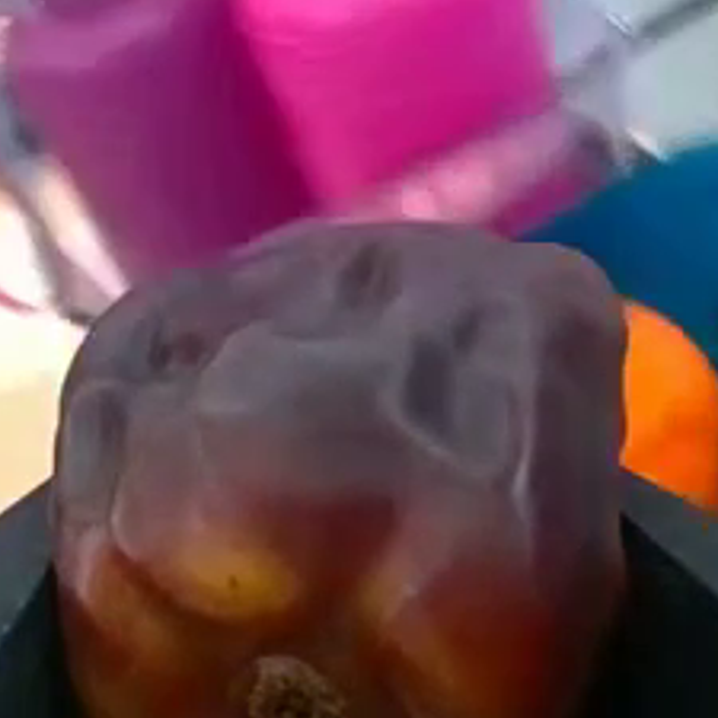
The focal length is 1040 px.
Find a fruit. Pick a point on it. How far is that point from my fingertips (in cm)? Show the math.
Where the fingertips would meet: at (345, 500), depth ≈ 10.9 cm
Fruit: at (336, 477), depth ≈ 7.3 cm
Forward = object depth - fingertip depth = 7.3 - 10.9 = -3.6 cm
Right of the fingertips ≈ -0.4 cm
Down from the fingertips ≈ -0.8 cm
Distance = √(forward² + right² + down²) = √((-3.6)² + (-0.4)² + (-0.8)²) = 3.7 cm
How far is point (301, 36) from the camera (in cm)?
23.9
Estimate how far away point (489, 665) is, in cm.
7.2
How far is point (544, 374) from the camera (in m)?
0.079
